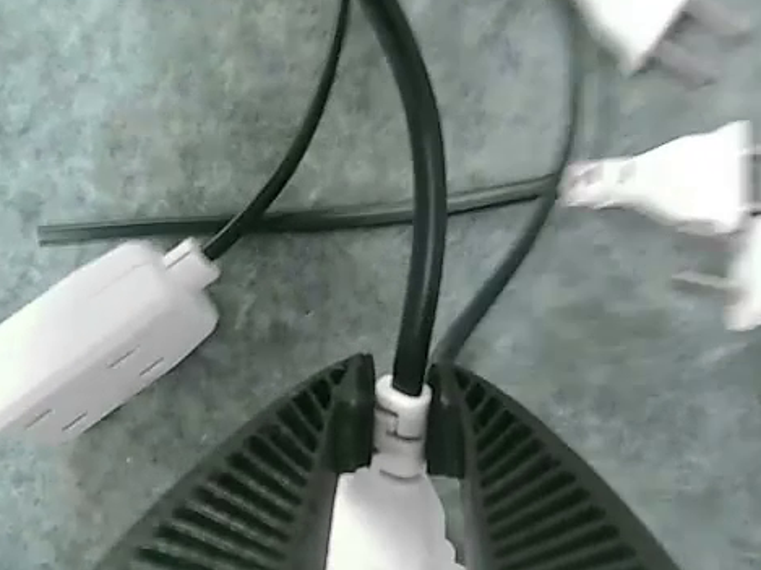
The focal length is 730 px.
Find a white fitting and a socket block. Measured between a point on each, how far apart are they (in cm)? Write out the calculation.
White fitting: pixel (391, 517), depth ≈ 12.9 cm
Socket block: pixel (81, 340), depth ≈ 15.5 cm
Offset across the image ≈ 7.3 cm
Depth offset = 15.5 - 12.9 = 2.6 cm
Distance = √(offset across the image² + depth offset²) = √(7.3² + 2.6²) = 7.7 cm
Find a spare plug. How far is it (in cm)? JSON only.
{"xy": [683, 179], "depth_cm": 16.1}
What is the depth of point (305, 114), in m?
0.186
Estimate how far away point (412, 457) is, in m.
0.125
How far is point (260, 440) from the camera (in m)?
0.102
